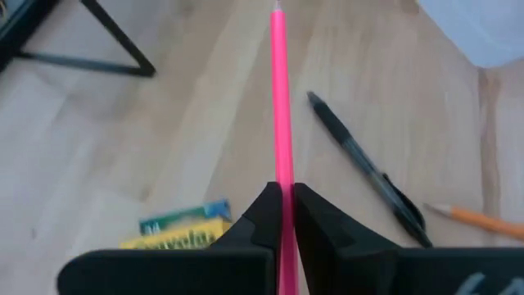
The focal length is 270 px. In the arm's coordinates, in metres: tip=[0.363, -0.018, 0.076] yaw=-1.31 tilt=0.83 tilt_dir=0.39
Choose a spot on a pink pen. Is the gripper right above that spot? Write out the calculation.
Pink pen: pixel (280, 123)
Spot straight below the gripper: (295, 230)
Error right in the picture ≈ -0.002 m
Error up in the picture ≈ 0.028 m
Picture right, in the arm's axes = (cos(yaw), sin(yaw)) = (cos(-1.31), sin(-1.31)) = (0.258, -0.966)
Picture up, in the arm's axes = (-sin(yaw), cos(yaw)) = (0.966, 0.258)
Move = error right × picture right + error up × picture up = -0.002 × (0.258, -0.966) + 0.028 × (0.966, 0.258) = (0.027, 0.009) m
Goal = tip + move = (0.363, -0.018) + (0.027, 0.009) = (0.390, -0.009) m
Distance to move = √(0.027² + 0.009²) = 0.028 m
Lined up (within 0.02 m)? 0.028 ≥ 0.02, so no
